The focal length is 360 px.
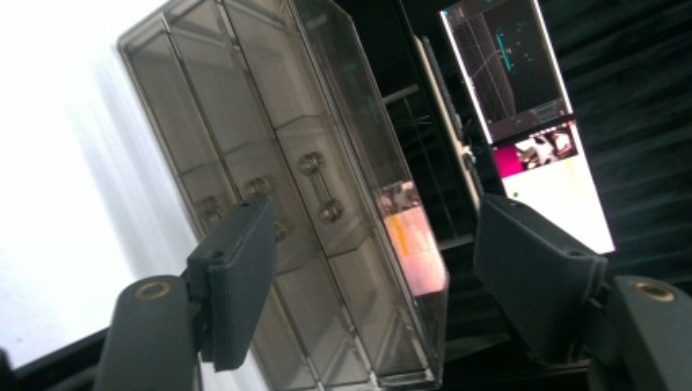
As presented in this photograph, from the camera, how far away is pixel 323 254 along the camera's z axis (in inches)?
7.30

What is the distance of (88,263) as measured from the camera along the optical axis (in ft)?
0.485

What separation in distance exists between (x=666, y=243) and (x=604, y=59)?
3.302 feet

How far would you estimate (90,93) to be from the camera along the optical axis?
173 mm

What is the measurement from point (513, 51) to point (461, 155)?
570 millimetres

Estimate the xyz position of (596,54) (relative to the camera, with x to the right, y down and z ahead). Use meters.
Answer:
(1.260, -0.707, 1.764)

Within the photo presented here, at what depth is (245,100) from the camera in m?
0.181

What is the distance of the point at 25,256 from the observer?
0.130m

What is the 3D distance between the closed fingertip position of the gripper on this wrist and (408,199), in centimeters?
15.0

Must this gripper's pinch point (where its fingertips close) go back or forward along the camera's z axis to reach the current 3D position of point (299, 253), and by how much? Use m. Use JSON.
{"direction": "forward", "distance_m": 0.077}

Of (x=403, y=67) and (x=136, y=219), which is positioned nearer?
(x=136, y=219)

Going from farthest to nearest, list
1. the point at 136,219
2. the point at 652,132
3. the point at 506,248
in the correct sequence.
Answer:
the point at 652,132 > the point at 136,219 > the point at 506,248

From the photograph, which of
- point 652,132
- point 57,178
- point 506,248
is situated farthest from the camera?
point 652,132

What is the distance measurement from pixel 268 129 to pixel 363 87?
9.0 centimetres

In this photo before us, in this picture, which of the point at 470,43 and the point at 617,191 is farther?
the point at 617,191

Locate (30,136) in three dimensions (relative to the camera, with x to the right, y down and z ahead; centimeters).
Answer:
(-12.9, -2.4, 14.4)

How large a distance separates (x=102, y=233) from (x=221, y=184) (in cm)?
6.0

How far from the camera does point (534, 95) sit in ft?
4.977

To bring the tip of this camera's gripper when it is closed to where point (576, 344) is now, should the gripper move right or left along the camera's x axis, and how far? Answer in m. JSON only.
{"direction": "right", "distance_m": 0.038}

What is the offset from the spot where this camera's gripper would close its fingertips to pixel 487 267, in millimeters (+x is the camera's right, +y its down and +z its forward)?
(29, 13, -18)

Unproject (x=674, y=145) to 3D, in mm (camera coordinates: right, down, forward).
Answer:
(1635, -246, 1749)

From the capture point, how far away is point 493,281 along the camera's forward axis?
0.301 ft

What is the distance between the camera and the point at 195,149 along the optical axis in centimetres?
19.6

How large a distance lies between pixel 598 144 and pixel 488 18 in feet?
3.033

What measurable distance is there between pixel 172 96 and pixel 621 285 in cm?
20.7

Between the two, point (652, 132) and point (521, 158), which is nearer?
point (521, 158)

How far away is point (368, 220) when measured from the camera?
17.5 cm
